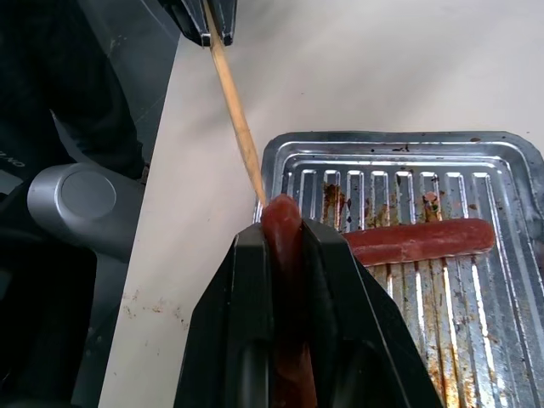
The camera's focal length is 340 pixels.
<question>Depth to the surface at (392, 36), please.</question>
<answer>241 mm</answer>
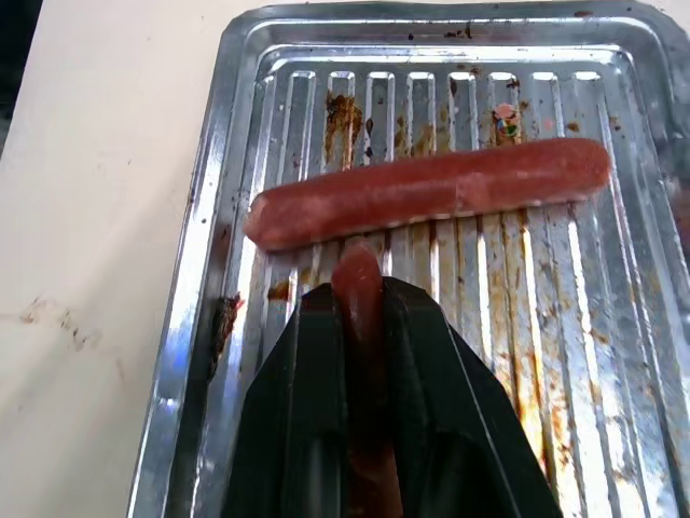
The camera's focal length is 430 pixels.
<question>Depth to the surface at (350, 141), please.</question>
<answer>134 mm</answer>
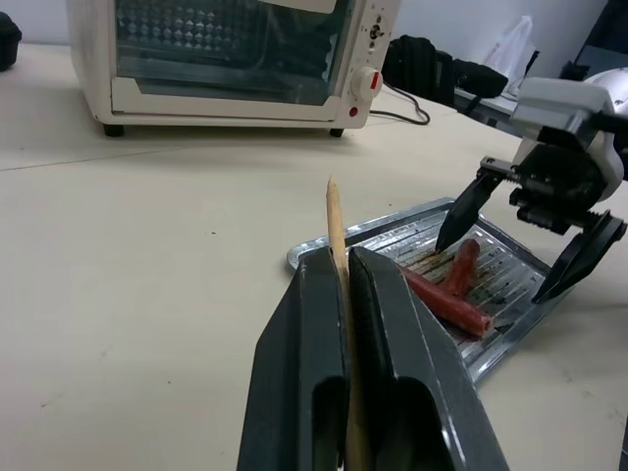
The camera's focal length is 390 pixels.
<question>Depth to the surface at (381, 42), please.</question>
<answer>457 mm</answer>
